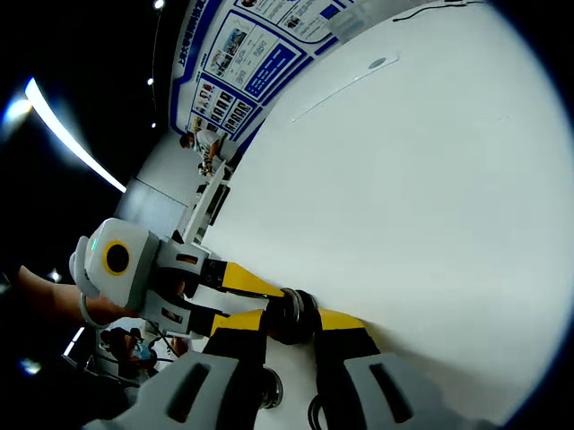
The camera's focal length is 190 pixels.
<question>camera to point 243,163 distance pls
(in feet) Return JSON.</question>
<answer>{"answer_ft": 2.3}</answer>
<question>Has point 213,81 got more than 4 ft of space between it and the camera? Return JSON.</question>
<answer>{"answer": true}</answer>
<question>How much more depth does point 142,197 have than point 334,107, in feet? Return JSON.</question>
<answer>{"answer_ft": 9.6}</answer>
